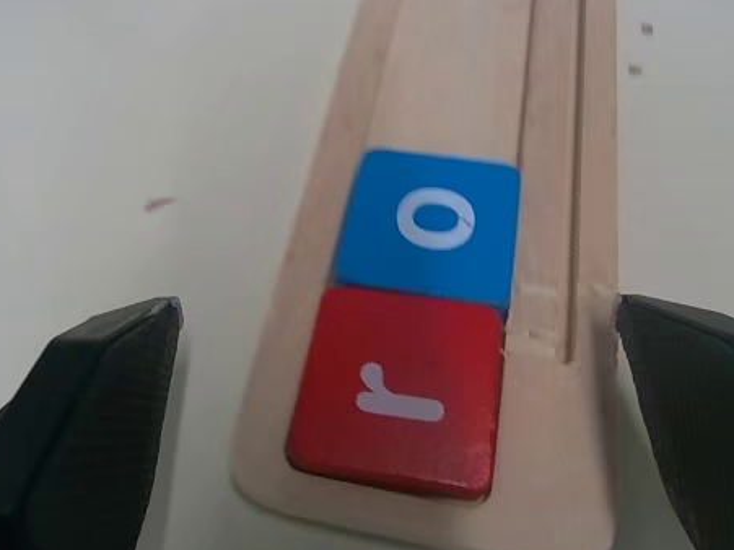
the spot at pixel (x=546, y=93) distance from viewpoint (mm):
142
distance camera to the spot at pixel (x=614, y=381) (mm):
109
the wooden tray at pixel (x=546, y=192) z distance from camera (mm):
127
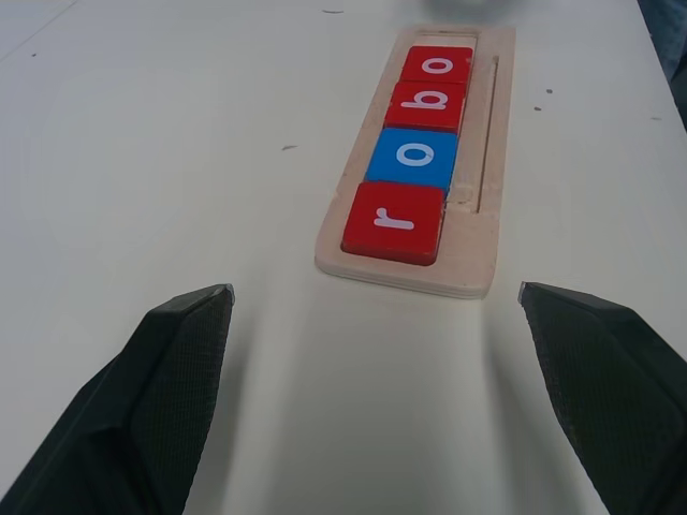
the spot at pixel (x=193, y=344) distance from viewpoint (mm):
80
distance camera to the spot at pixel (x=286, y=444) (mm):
114
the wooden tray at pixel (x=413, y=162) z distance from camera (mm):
157
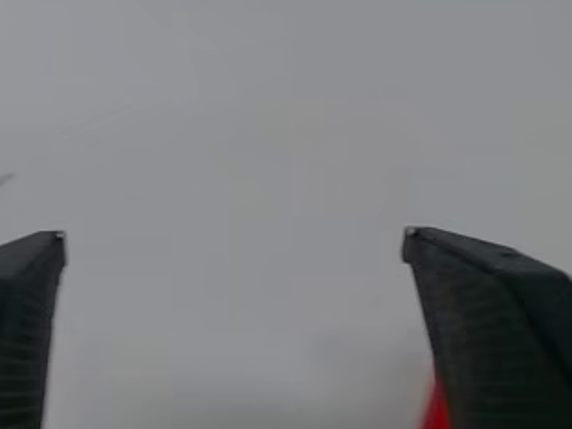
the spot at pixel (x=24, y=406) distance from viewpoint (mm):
73
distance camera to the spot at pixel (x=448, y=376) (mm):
95
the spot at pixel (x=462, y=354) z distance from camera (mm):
90
